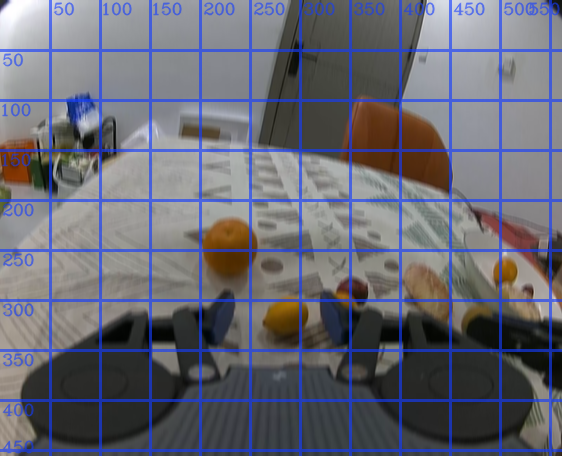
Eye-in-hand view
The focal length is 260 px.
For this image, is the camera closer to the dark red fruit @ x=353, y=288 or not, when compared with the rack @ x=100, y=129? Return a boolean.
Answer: true
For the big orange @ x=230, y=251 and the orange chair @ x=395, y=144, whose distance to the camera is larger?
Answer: That's the orange chair.
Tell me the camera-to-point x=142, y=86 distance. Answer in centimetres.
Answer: Maybe 130.9 cm.
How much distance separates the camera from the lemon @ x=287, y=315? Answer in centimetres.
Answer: Looks like 15.6 cm.
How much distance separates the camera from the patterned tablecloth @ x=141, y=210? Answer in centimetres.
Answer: Approximately 23.1 cm.
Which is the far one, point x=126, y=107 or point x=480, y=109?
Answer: Point x=126, y=107 sits farther back.
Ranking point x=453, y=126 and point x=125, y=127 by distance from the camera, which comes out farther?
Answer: That would be point x=125, y=127.
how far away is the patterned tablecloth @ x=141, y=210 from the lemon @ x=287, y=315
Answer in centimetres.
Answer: The distance is about 17.6 cm.
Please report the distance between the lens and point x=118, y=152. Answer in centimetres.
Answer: The depth is 149.2 cm.
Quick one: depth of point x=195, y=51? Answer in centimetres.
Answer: 124.1 cm or so.
